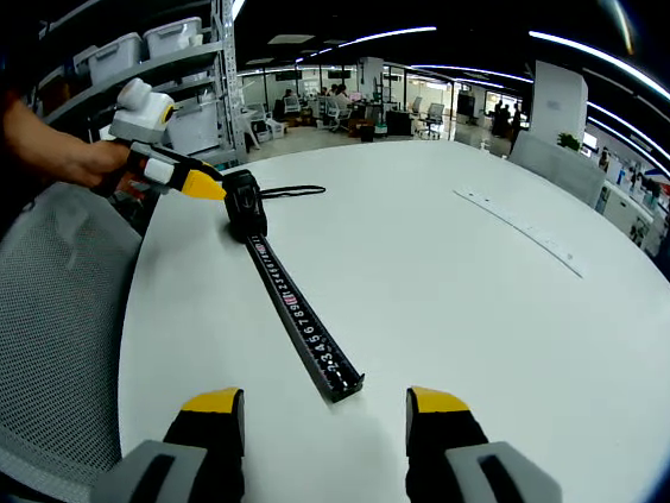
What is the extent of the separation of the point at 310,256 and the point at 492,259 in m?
0.232

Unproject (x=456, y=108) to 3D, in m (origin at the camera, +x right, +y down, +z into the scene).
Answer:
(3.109, -3.717, 5.146)

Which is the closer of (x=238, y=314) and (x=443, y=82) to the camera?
(x=238, y=314)

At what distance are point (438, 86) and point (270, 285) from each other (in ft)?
23.649

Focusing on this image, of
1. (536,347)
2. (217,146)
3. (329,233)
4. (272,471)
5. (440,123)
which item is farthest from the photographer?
(440,123)

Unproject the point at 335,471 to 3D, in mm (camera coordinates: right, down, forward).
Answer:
(2, 135, 111)

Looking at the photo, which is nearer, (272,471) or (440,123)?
(272,471)

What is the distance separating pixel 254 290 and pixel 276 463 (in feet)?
0.553

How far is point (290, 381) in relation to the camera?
0.167m

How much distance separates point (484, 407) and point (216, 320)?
244 millimetres

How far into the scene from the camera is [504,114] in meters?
4.319

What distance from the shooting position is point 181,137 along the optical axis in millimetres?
1002

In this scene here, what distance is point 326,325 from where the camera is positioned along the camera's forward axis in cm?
20.9

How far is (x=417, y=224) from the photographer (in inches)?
13.69

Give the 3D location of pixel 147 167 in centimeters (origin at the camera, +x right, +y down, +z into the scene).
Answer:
(-19.8, -9.6, 20.3)

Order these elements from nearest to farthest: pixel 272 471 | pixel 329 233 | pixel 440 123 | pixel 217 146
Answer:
pixel 272 471
pixel 329 233
pixel 217 146
pixel 440 123

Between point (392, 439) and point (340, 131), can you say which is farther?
point (340, 131)

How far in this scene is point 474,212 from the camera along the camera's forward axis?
1.272 feet

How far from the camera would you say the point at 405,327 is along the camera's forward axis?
205 millimetres

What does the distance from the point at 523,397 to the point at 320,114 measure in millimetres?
6008

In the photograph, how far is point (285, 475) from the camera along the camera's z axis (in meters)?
0.108

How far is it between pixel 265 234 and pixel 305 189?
16.6cm

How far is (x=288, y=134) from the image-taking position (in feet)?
15.916
